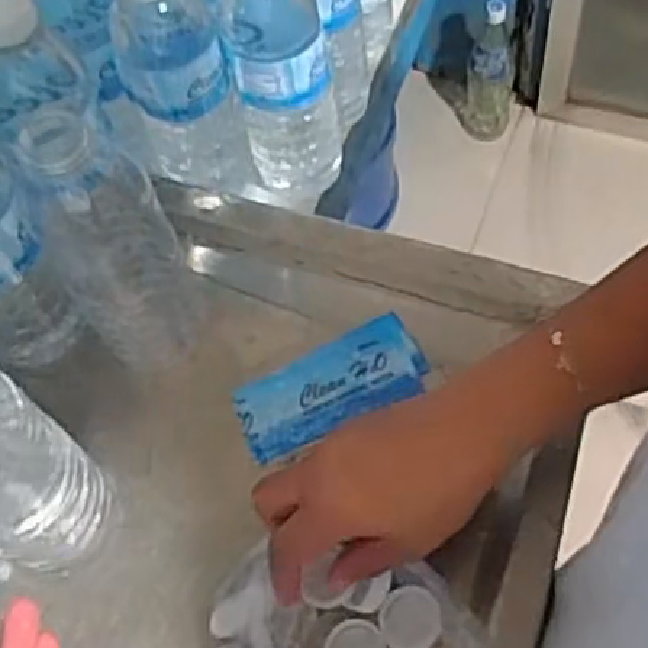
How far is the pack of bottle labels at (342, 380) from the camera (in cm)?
55.7
